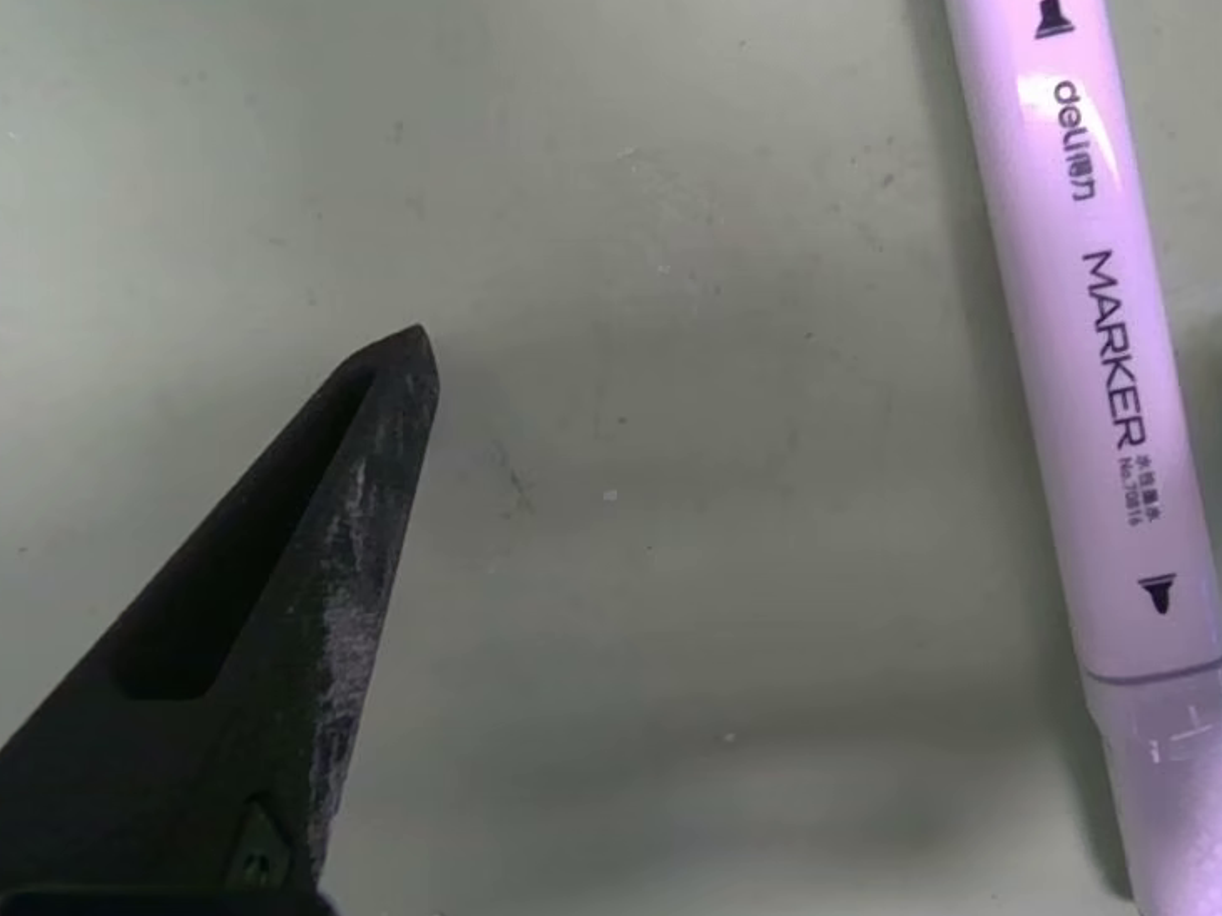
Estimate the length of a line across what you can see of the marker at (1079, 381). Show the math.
Real size: about 1.5 cm
Opposite edges: (1025, 392), (1173, 363)
Size in the image = sqrt((1173 - 1025)^2 + (392 - 363)^2) = 151 px
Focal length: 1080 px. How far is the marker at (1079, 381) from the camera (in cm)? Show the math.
Distance = focal length * real size / size in the image = 1080 * 1.5 / 151 = 10.7 cm
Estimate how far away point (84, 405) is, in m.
0.135
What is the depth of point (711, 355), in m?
0.130
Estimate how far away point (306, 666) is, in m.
0.085
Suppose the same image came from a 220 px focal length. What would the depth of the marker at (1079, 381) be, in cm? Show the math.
Distance = focal length * real size / size in the image = 220 * 1.5 / 151 = 2.2 cm
